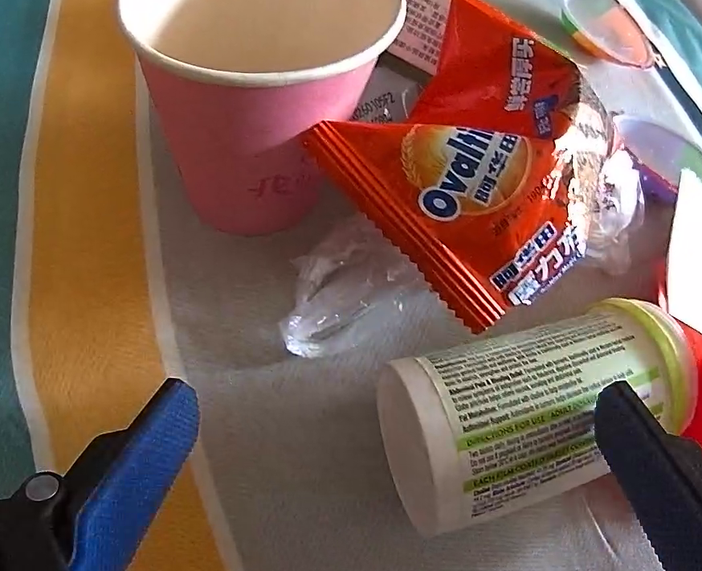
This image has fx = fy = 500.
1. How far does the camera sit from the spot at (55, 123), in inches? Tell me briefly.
I'd estimate 6.9 inches.
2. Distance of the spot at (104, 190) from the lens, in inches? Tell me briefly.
Roughly 6.6 inches from the viewpoint.
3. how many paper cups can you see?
there's one paper cup.
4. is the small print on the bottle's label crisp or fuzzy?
a bit fuzzy
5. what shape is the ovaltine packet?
roughly a triangular pyramid
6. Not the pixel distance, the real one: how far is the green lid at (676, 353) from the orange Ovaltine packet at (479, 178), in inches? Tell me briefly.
Just about 3.0 inches.
